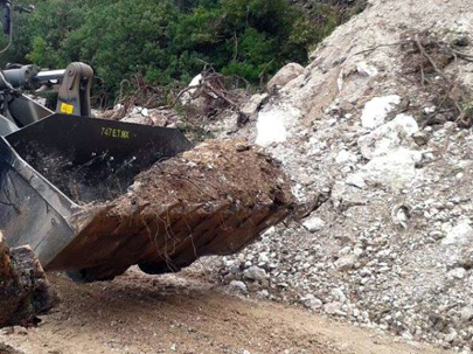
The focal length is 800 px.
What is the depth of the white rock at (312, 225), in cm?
757.8
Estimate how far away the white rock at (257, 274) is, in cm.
709.4
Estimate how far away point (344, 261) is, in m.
6.949
